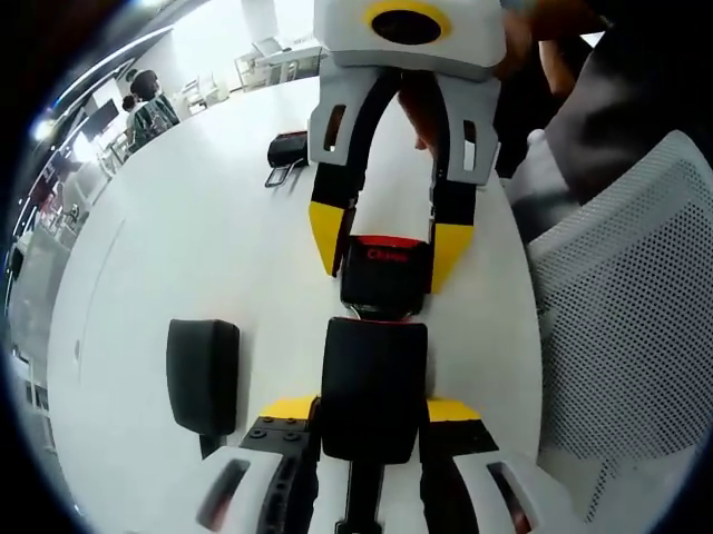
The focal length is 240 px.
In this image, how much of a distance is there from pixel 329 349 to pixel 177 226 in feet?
0.762

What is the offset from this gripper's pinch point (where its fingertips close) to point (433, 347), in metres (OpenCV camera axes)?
(0.036, -0.020, 0.019)

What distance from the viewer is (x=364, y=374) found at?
101 mm

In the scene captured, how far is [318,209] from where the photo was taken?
12.6 centimetres

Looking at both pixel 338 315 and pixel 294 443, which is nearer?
pixel 294 443

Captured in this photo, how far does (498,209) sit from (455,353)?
13.0 cm

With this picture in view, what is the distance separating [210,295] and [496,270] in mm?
219

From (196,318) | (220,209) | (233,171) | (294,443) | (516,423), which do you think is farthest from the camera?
(233,171)

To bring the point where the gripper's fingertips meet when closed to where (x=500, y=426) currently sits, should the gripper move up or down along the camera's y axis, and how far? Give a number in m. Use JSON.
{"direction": "down", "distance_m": 0.031}

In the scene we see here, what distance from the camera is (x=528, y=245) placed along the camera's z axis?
0.167 meters

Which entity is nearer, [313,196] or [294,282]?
[313,196]

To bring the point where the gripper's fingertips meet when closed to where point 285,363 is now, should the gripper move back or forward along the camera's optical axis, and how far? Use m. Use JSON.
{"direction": "forward", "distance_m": 0.020}

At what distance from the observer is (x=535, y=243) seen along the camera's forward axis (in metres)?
0.161

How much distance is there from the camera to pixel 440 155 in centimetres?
10.3

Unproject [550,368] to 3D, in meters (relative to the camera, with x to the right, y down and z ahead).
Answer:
(0.139, 0.065, 0.131)

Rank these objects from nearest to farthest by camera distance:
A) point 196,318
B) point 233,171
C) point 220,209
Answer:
point 196,318 < point 220,209 < point 233,171

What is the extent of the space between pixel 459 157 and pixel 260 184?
190 millimetres

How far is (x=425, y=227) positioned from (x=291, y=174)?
14.0 centimetres

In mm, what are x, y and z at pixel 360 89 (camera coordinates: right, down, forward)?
(-4, -101, 92)

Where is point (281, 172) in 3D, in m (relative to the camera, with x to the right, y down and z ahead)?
(-0.086, -0.110, 0.205)

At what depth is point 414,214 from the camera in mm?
176

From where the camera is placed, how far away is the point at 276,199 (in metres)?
0.192

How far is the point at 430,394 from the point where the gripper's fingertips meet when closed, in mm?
35

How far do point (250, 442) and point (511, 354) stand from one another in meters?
0.150

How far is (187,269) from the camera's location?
169mm

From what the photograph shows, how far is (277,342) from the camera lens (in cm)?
14.1
